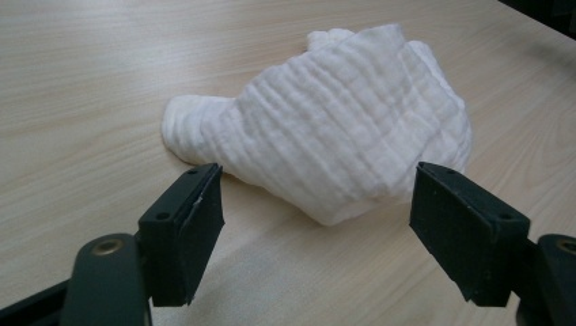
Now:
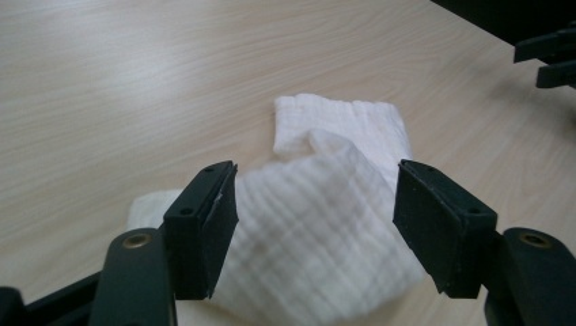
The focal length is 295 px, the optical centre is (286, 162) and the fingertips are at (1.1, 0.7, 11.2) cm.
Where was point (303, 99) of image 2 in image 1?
[337, 33]
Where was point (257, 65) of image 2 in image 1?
[288, 11]
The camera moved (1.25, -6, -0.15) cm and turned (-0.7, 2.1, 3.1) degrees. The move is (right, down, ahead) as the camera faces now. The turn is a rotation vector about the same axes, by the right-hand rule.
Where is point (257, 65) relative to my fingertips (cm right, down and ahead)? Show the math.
Same point in image 1: (288, 11)
Lens distortion: small
With the camera's turn undone = (288, 11) rotated by (0.7, -2.1, -3.1) degrees = (269, 7)
Disparity in y = 7 - 65 = -58 px
Pixels from centre = 7 - 162 = -155 px
Depth = (focal length × move down - pixels from centre × move ahead) / disparity = (295 × (-6) - (-155) × (-0.15)) / (-58) = (-1770 - 23.25) / (-58) = -1793.25 / (-58) = 30.9 cm
Right of the camera = (x - centre x) × depth / focal length = (257 - 286) × 30.9 / 295 = -3.0 cm
Down from the camera = (y - centre y) × depth / focal length = (65 - 162) × 30.9 / 295 = -10.2 cm
Offset = (right, down, depth) - fingertips = (-3.0, -10.2, 30.9) - (1.1, 0.7, 11.2) = (-4.1, -10.9, 19.7) cm
Between the fingers? no
